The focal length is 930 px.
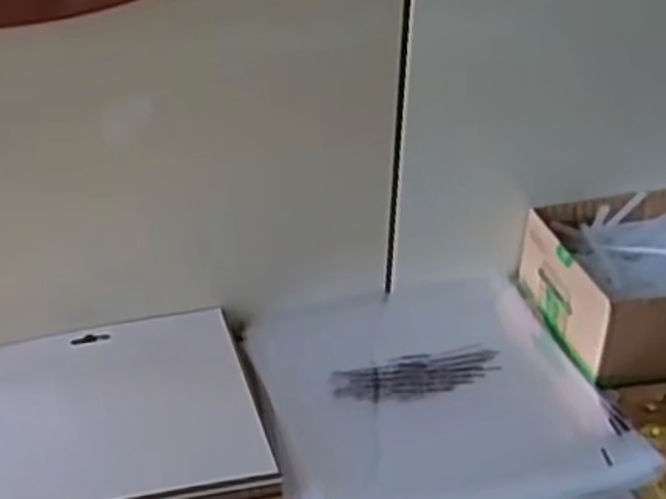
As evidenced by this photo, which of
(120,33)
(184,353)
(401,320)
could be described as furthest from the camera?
(120,33)

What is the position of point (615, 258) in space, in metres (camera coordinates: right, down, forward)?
(0.192, 0.006, 0.671)

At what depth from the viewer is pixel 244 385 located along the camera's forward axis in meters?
0.613

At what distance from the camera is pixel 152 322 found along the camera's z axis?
2.163 ft

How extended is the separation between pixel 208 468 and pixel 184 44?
459mm

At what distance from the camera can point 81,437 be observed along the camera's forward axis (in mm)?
577

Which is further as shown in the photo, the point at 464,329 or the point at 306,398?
the point at 464,329

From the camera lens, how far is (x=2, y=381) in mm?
606

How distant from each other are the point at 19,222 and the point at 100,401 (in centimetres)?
33.5

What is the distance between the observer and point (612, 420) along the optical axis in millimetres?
610

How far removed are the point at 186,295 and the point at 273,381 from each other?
0.122 m

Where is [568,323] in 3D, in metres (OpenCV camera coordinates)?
(0.162, 0.052, 0.672)

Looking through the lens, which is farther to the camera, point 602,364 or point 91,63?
point 91,63

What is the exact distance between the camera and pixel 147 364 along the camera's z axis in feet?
2.066

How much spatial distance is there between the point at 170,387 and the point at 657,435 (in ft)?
1.027

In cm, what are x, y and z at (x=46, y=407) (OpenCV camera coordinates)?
(-18.9, 10.4, 59.3)

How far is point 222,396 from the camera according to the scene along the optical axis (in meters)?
0.604

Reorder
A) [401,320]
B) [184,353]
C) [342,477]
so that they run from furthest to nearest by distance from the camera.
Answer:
[401,320] > [184,353] > [342,477]

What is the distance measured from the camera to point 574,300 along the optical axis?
659mm

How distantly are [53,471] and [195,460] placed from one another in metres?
0.088

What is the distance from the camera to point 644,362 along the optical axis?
640 millimetres

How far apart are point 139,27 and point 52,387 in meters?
0.402

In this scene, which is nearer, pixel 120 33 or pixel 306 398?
pixel 306 398
